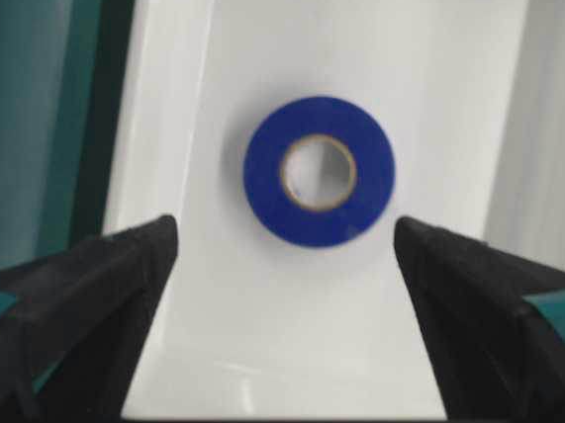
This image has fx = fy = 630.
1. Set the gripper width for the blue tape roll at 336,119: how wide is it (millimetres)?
Probably around 73 mm.
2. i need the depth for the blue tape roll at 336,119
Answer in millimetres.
Estimated at 303 mm.
